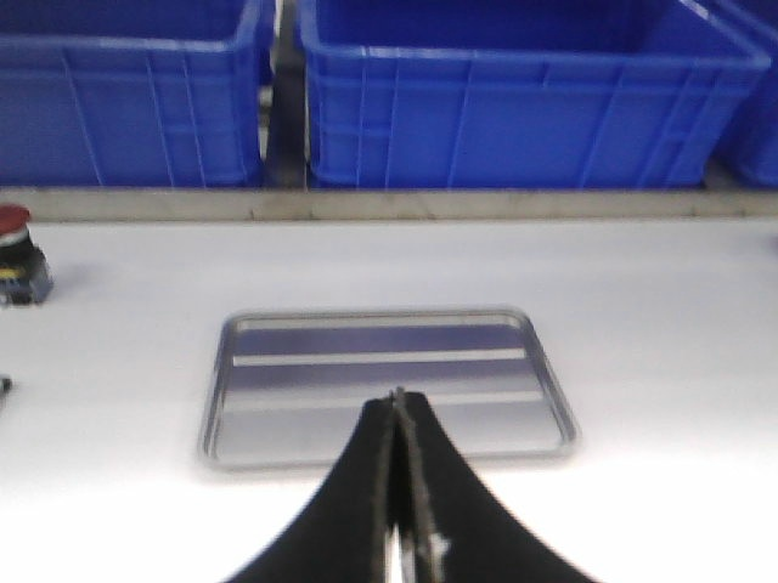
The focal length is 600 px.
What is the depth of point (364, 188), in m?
0.597
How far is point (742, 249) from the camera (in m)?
0.597
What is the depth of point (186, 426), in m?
0.381
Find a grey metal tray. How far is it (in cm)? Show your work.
Pixel: (296, 377)
Edge pixels: (213, 391), (557, 386)
Size in the image = √((557 - 213)² + (391 - 386)²) = 344 px
Physical size ≈ 23.5 cm
Distance from the camera = focal length · physical size / size in the image = 600 · 23.5 / 344 = 41.0 cm
